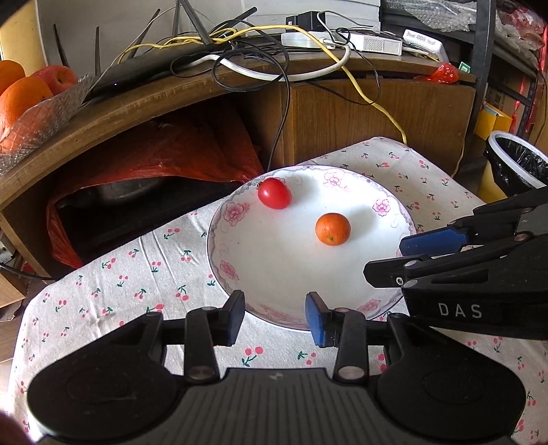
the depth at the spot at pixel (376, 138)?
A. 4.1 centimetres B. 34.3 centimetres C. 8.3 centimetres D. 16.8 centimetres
B
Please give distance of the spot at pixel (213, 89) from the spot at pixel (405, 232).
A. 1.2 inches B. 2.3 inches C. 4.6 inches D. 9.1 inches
D
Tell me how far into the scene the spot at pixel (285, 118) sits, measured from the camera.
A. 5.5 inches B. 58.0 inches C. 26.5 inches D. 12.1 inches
D
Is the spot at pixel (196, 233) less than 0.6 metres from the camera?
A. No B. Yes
B
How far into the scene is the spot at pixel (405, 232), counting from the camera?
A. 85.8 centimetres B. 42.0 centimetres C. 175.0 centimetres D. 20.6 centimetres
D
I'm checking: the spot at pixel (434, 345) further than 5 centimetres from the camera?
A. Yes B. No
A
